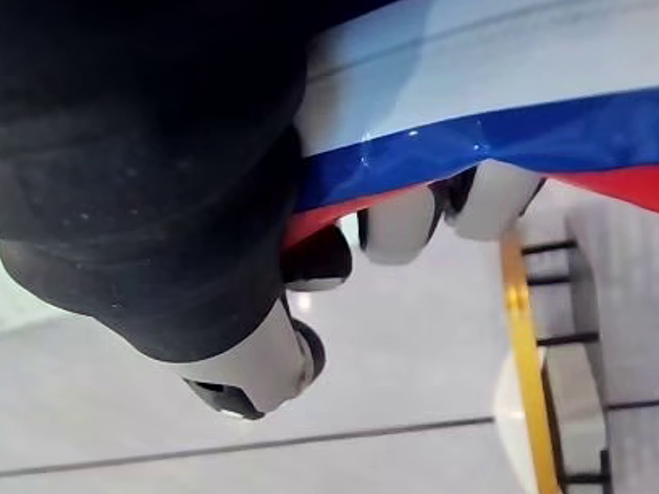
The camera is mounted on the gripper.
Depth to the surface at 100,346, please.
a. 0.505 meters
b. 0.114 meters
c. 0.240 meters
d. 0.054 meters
a. 0.505 meters
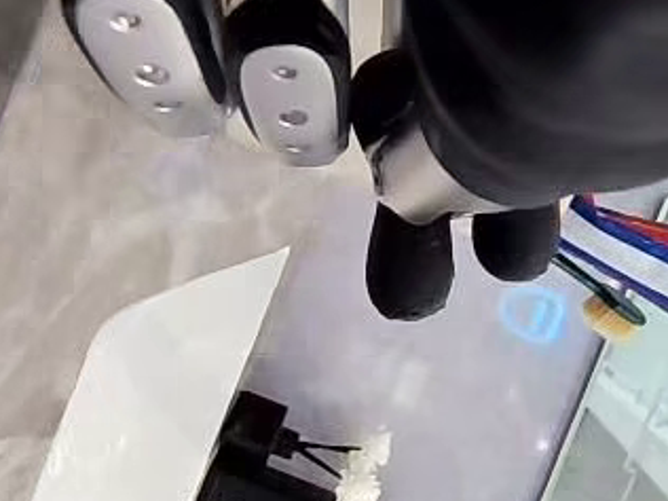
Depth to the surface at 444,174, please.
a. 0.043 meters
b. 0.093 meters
b. 0.093 meters
